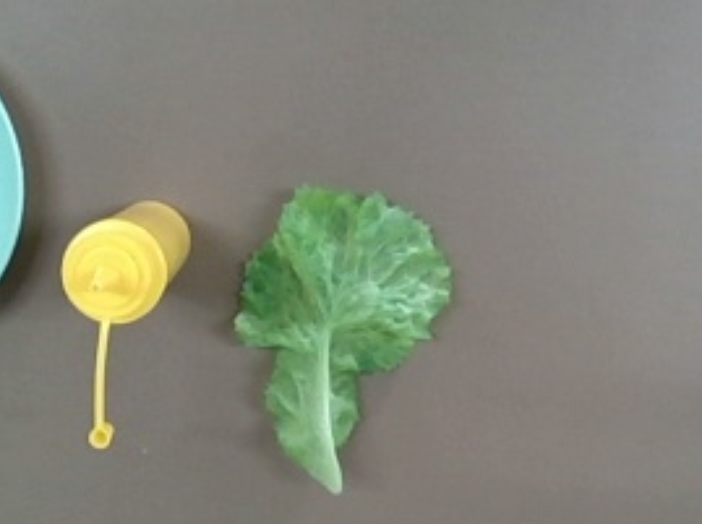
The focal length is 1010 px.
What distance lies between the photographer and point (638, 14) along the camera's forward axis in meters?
0.588

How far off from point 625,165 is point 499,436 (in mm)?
177

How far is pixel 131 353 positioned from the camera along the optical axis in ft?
1.971

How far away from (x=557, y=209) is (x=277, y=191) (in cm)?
16.4

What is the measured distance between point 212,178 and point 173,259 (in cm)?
9.0

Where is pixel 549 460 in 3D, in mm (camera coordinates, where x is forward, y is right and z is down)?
(624, 120, 121)

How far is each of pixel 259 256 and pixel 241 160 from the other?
0.188 feet

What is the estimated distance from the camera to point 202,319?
60.0cm

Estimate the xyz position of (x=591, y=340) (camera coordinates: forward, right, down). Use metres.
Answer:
(0.615, 0.142, 0.047)

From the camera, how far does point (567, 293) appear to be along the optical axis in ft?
2.001

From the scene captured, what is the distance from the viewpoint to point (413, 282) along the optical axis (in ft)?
1.943

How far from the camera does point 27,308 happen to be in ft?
1.948

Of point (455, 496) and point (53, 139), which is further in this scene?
point (455, 496)

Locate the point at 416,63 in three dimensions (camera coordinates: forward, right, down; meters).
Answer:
(0.586, 0.036, -0.114)

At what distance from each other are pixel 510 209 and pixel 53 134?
0.271 m

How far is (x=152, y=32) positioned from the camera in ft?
1.885

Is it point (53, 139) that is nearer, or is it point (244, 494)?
point (53, 139)

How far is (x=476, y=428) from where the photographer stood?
0.619 metres

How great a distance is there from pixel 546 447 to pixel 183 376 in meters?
0.224

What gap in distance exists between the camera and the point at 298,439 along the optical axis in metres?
0.588
